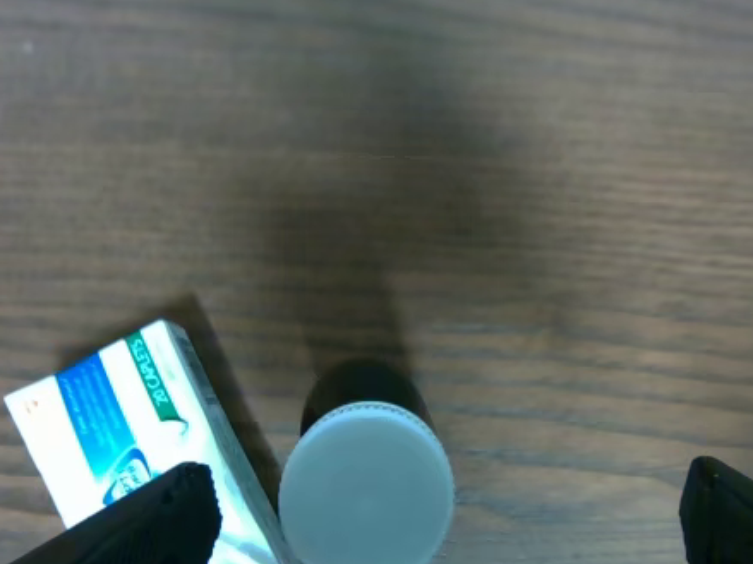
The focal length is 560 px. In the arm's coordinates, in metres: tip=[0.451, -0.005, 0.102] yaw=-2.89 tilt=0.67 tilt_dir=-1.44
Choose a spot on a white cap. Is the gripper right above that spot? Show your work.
White cap: at (366, 482)
Where the gripper would land: (431, 490)
Offset right in the picture ≈ -0.011 m
Offset up in the picture ≈ 0.002 m
Picture right, in the arm's axes = (cos(yaw), sin(yaw)) = (cos(-2.89), sin(-2.89)) = (-0.969, -0.249)
Picture up, in the arm's axes = (-sin(yaw), cos(yaw)) = (0.249, -0.969)
Move = offset right × picture right + offset up × picture up = -0.011 × (-0.969, -0.249) + 0.002 × (0.249, -0.969) = (0.011, 0.001) m
Goal = tip + move = (0.451, -0.005) + (0.011, 0.001) = (0.462, -0.004) m
Length of the move = √(0.011² + 0.001²) = 0.011 m
Lined up (within 0.02 m)? 0.011 < 0.02, so yes
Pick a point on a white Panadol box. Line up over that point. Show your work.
White Panadol box: at (120, 419)
Where the gripper would land: (431, 490)
Offset right in the picture ≈ -0.086 m
Offset up in the picture ≈ 0.010 m
Picture right, in the arm's axes = (cos(yaw), sin(yaw)) = (cos(-2.89), sin(-2.89)) = (-0.969, -0.249)
Picture up, in the arm's axes = (-sin(yaw), cos(yaw)) = (0.249, -0.969)
Move = offset right × picture right + offset up × picture up = -0.086 × (-0.969, -0.249) + 0.010 × (0.249, -0.969) = (0.086, 0.012) m
Goal = tip + move = (0.451, -0.005) + (0.086, 0.012) = (0.537, 0.007) m
Length of the move = √(0.086² + 0.012²) = 0.087 m
Lined up before moving (within 0.02 m)? 0.087 ≥ 0.02, so no
